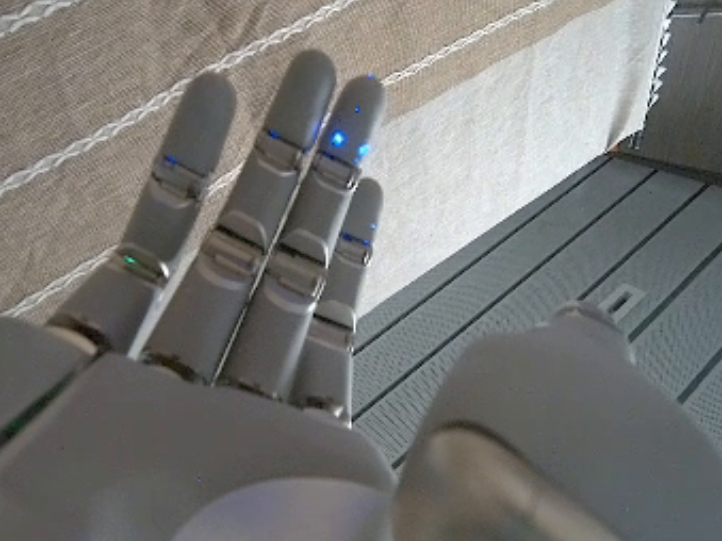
the point at column 284, row 297 camera range: 4 inches
sensor-to-point at column 99, row 226 distance: 19 inches
lens-to-point at column 407, row 111 distance: 27 inches
Distance (the point at column 605, row 67, the point at column 254, row 260): 40 inches
the point at column 179, row 226 vs the point at column 605, row 67 closest: the point at column 179, row 226
depth at the point at column 618, row 277: 69 inches
